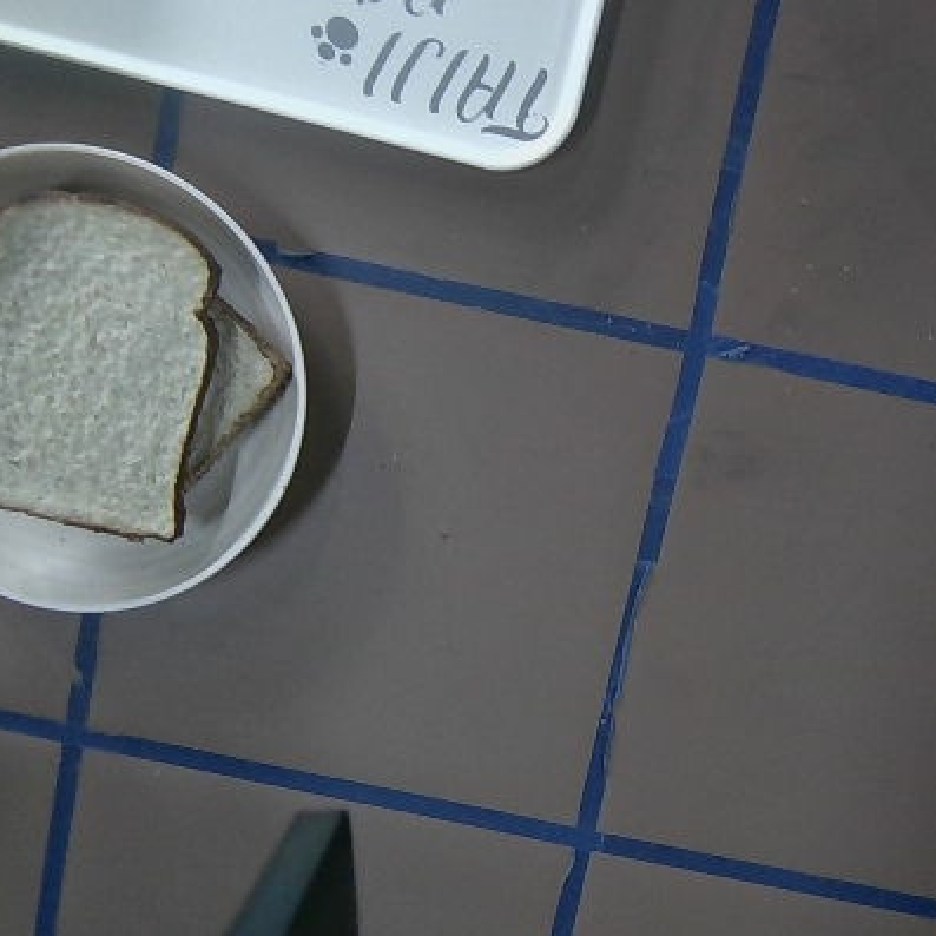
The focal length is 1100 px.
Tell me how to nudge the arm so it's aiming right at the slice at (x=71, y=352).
Jog 23 cm left and 6 cm up.
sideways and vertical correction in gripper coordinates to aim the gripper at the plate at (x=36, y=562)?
Move 27 cm left and 4 cm down.
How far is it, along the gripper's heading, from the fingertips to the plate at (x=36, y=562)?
Close to 33 cm.
